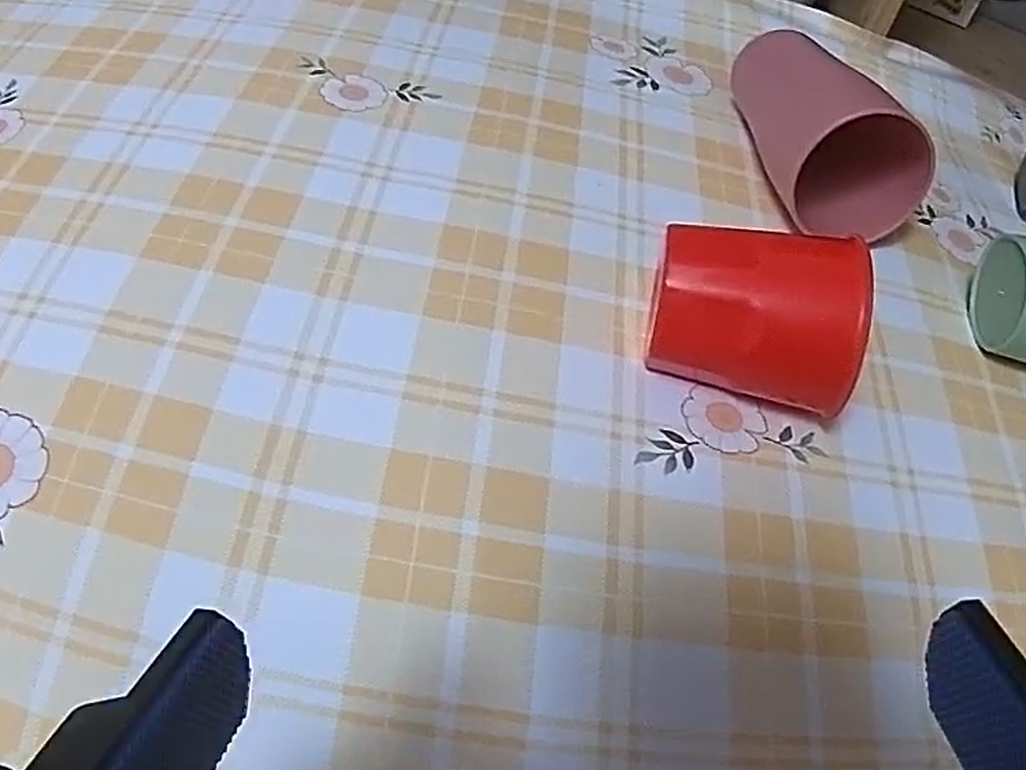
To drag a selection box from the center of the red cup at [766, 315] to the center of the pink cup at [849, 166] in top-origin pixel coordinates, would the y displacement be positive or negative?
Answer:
negative
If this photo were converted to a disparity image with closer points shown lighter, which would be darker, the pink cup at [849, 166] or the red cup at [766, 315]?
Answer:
the pink cup
